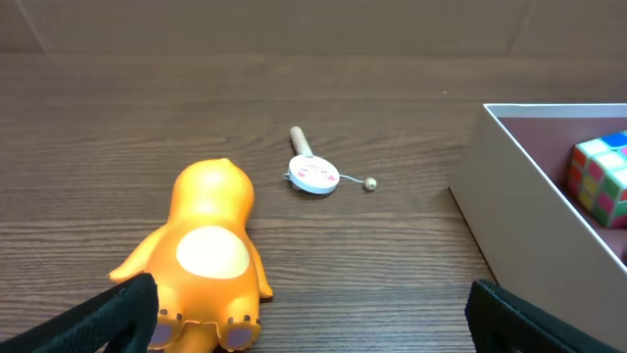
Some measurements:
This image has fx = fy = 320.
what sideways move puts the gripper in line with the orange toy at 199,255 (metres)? To line the gripper up with the orange toy at 199,255, it needs to move 0.060 metres to the left.
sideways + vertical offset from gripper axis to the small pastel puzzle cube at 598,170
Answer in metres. To line the gripper up with the small pastel puzzle cube at 598,170 in its own frame, it should move 0.236 metres to the right and 0.038 metres down.
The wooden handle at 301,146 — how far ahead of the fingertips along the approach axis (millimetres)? Along the tool axis, the wooden handle at 301,146 sits beyond the tool tip by 245 millimetres.
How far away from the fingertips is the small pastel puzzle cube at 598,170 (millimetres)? The distance separating the small pastel puzzle cube at 598,170 from the fingertips is 292 millimetres.
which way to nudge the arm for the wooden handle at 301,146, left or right To grasp the wooden handle at 301,146, the jaws have to slide left.
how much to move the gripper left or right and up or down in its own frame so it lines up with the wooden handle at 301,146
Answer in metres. The alignment correction needed for the wooden handle at 301,146 in the tool frame is 0.015 metres to the left and 0.047 metres down.
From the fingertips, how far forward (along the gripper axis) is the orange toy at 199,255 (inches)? The orange toy at 199,255 lies ahead of the gripper tips, along the gripper axis, by 2.4 inches.
